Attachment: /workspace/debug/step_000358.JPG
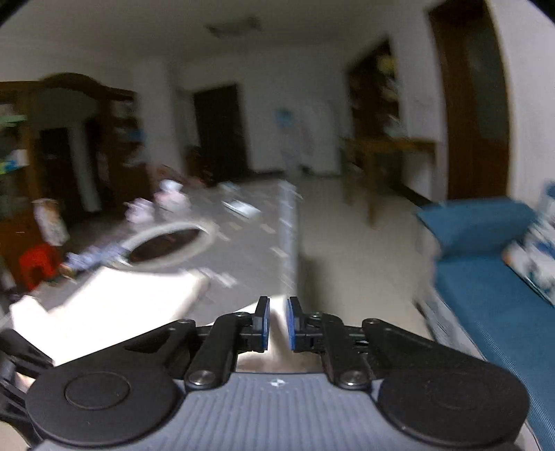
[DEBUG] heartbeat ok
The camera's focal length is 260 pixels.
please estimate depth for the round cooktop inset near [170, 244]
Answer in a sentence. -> From where the picture was taken, the round cooktop inset near [170, 244] is about 66cm away.
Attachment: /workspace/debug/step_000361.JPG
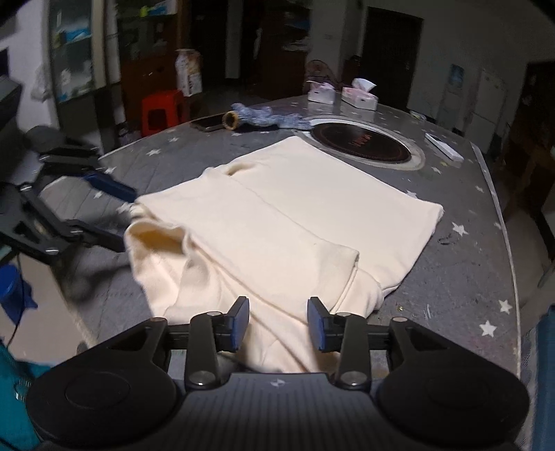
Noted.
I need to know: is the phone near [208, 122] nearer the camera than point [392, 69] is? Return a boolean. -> true
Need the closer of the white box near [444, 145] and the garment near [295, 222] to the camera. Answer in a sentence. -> Of the two, the white box near [444, 145] and the garment near [295, 222], the one nearest the camera is the garment.
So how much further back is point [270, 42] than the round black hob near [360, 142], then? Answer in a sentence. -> The distance from the camera to point [270, 42] exceeds that to the round black hob near [360, 142] by 258cm.
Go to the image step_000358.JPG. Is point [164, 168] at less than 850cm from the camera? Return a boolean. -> true
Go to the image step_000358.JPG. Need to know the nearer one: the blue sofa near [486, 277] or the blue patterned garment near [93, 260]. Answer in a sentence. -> Comparing the blue sofa near [486, 277] with the blue patterned garment near [93, 260], the nearer to the camera is the blue patterned garment.
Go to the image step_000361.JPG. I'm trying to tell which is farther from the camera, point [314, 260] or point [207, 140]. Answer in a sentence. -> Out of point [314, 260] and point [207, 140], the one further from the camera is point [207, 140].
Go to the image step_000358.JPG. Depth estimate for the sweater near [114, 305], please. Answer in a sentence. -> The picture puts the sweater near [114, 305] at a depth of 39cm.
